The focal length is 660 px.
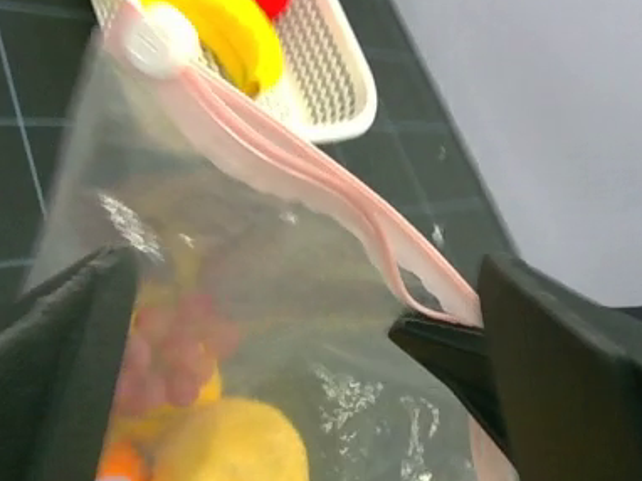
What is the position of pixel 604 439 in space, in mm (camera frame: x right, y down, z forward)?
(38, 27, 91)

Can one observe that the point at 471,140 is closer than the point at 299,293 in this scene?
No

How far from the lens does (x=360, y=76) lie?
61.9cm

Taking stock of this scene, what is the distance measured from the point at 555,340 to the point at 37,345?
80mm

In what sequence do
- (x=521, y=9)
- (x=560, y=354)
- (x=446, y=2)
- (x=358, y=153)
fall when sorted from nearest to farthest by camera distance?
(x=560, y=354)
(x=358, y=153)
(x=521, y=9)
(x=446, y=2)

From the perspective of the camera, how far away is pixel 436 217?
745 mm

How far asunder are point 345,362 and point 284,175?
9.0 cm

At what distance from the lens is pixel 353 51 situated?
627mm

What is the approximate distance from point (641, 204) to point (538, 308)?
72.9 cm

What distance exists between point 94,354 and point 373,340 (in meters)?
0.127

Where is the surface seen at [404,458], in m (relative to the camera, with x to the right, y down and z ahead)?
(0.032, 0.082, 0.257)

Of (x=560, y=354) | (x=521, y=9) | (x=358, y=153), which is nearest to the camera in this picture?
(x=560, y=354)

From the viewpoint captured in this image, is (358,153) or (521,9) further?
(521,9)

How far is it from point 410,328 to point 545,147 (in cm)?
68.0

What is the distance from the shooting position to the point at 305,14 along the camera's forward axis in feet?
2.149

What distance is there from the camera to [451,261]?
0.728 m

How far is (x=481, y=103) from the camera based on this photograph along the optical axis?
0.890 meters

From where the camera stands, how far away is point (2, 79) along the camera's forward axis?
0.476 m

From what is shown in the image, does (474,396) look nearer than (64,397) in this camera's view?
No

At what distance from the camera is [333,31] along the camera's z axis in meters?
0.637

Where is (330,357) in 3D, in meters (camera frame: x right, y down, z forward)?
(0.003, 0.042, 0.246)

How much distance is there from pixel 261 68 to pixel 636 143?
455 mm

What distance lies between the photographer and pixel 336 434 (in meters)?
0.258
